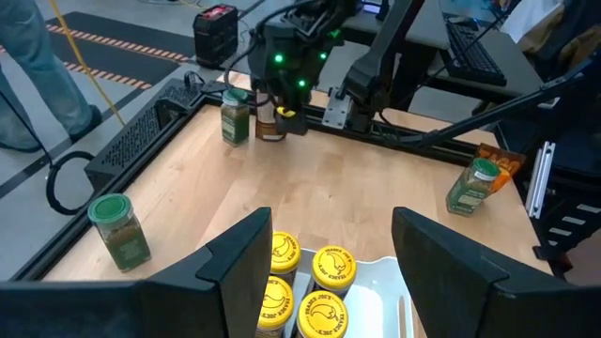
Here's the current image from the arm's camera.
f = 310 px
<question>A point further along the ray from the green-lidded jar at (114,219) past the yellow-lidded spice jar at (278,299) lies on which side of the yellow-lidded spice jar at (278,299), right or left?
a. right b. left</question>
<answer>a. right</answer>
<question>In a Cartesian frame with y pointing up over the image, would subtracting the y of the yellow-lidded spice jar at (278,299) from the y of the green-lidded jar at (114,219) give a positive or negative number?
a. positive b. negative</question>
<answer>a. positive</answer>
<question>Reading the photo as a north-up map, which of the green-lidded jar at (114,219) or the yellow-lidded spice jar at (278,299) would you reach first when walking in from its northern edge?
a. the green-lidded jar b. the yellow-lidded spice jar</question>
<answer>a. the green-lidded jar</answer>
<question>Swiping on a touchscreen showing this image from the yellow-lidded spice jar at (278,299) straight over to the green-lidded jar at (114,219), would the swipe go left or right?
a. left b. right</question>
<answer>a. left</answer>
